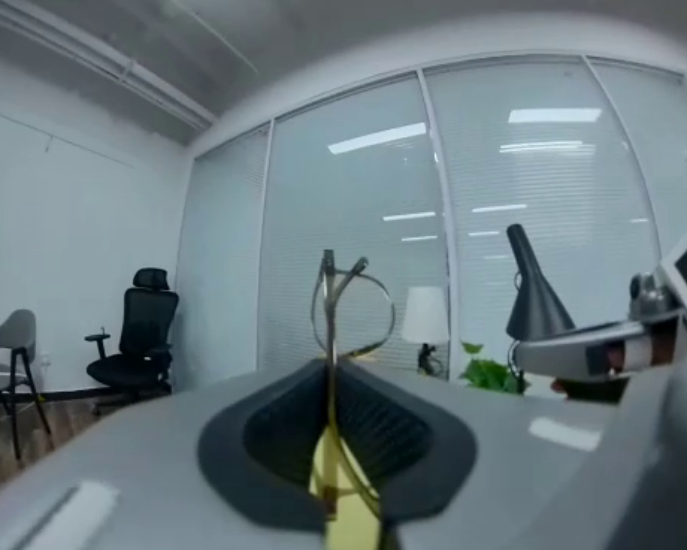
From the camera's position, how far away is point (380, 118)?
1.115 meters

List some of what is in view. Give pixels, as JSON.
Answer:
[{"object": "glasses", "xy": [342, 304]}]

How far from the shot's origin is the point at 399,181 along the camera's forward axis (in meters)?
1.059

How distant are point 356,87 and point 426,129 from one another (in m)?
0.596

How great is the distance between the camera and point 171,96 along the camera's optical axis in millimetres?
1286

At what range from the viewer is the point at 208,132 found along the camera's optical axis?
71.05 inches

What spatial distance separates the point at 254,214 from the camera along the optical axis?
4.684 feet

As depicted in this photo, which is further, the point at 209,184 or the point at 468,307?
the point at 209,184

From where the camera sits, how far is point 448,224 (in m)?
0.945

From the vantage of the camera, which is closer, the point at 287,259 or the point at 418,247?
the point at 418,247

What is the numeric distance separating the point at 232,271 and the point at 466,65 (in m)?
2.038

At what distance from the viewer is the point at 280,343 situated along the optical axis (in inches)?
49.94

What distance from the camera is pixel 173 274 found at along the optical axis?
1.863m

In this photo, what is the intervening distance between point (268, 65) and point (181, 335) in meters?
2.712

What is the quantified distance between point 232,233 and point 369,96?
52.87 inches

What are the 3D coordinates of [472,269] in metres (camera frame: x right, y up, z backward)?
(0.563, 0.012, -0.925)

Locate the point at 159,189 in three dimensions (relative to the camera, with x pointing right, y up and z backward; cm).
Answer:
(-181.3, 80.5, -169.1)

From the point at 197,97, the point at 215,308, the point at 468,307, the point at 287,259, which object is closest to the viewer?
the point at 468,307
